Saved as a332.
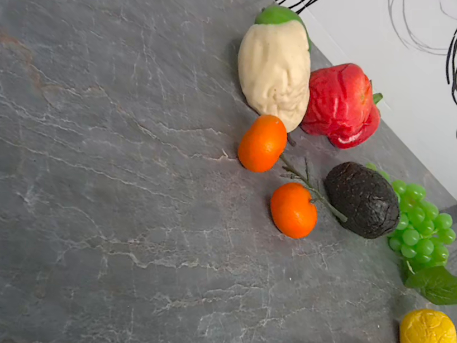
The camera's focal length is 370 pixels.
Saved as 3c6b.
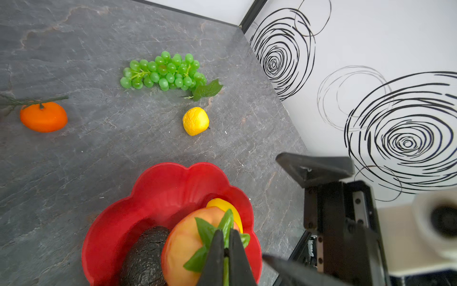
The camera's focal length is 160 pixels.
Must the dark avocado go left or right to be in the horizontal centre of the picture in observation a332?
left
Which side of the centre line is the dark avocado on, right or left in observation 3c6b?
left
